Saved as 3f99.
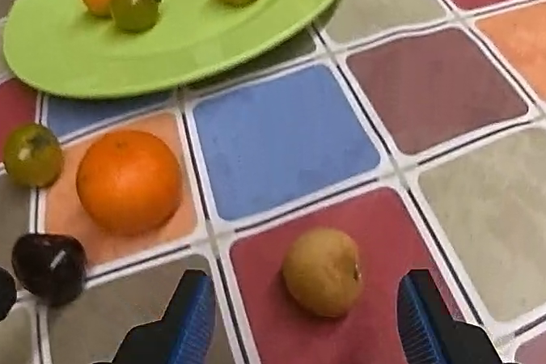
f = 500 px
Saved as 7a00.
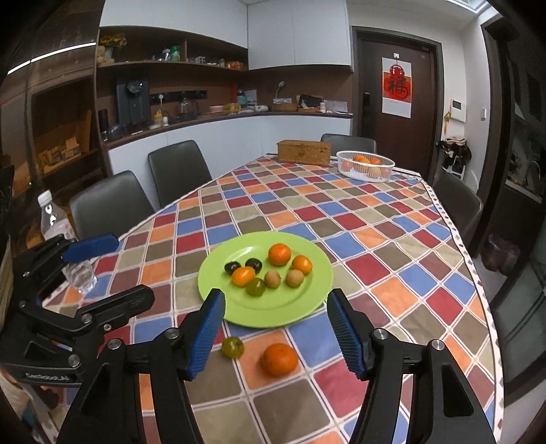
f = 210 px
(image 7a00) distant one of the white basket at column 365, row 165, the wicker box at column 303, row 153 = wicker box
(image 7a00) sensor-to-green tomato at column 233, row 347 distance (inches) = 8.7
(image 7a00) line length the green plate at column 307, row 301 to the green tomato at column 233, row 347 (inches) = 4.8
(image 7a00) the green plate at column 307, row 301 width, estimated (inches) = 8.5
